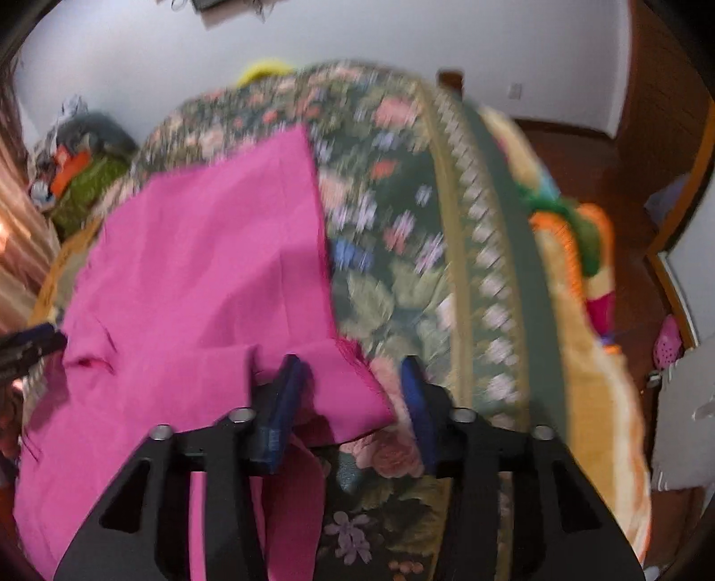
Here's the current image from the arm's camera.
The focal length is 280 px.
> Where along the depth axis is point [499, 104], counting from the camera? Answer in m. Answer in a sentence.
The depth is 1.055 metres.
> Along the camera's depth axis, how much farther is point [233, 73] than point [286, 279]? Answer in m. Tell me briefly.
by 0.729 metres
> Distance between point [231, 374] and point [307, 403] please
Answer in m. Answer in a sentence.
I'd say 0.036 metres.
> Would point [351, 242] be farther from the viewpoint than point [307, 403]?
Yes.
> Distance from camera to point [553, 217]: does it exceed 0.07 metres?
Yes.
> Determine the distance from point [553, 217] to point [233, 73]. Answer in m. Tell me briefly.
1.409 metres or so.
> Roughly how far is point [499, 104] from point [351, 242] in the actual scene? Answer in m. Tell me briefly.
Roughly 1.561 metres.
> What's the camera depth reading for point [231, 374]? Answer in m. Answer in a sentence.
Point [231, 374] sits about 0.110 metres away.
